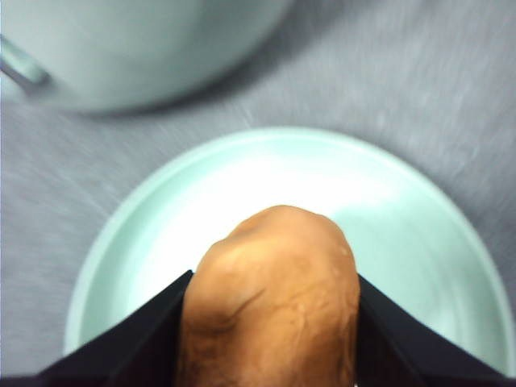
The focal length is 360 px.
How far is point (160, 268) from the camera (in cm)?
19.7
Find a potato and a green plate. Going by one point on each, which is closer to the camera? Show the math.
Potato: pixel (271, 304), depth ≈ 8.2 cm
Green plate: pixel (418, 249), depth ≈ 18.7 cm
Depths: 8.2 < 18.7
Closer: potato
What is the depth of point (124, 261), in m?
0.19
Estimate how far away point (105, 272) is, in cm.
18.6
